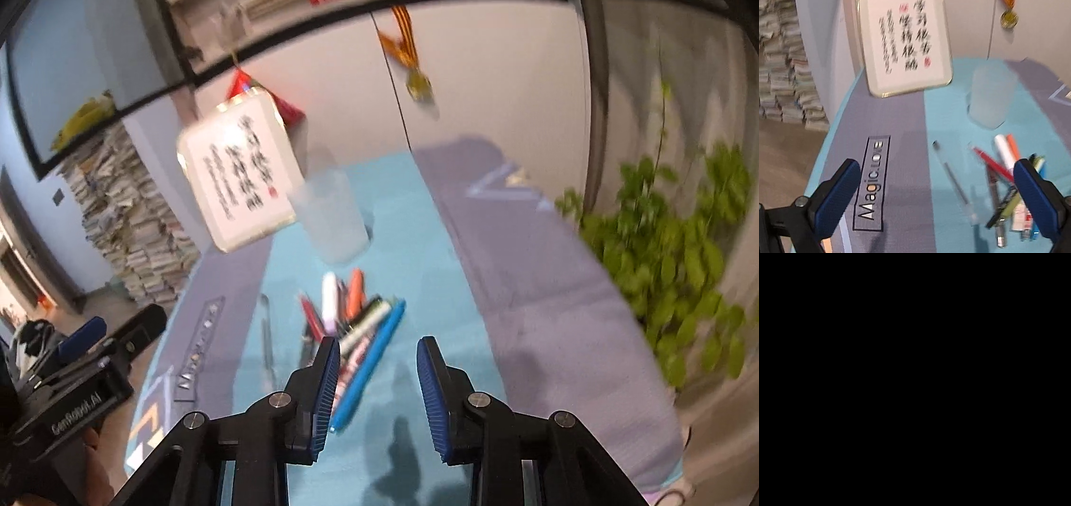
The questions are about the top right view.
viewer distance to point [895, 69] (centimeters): 39.6
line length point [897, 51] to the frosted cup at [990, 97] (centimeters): 22.1
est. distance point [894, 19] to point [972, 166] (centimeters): 32.7
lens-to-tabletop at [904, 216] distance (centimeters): 22.2
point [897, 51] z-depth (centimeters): 38.6
